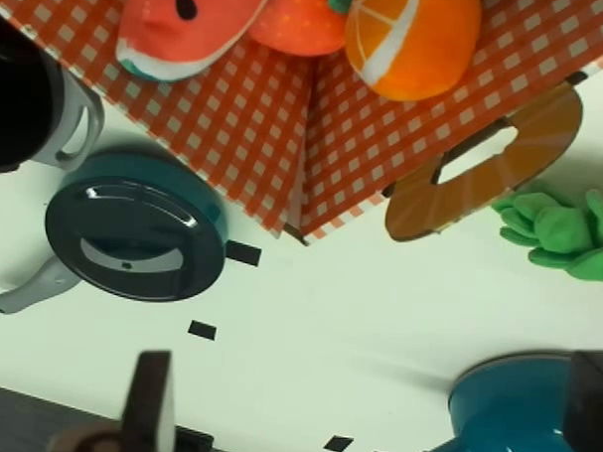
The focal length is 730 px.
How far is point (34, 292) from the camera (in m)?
0.51
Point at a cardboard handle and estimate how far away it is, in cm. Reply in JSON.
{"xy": [431, 203], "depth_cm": 26.4}
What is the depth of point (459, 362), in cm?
53.0
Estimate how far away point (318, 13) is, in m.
0.30
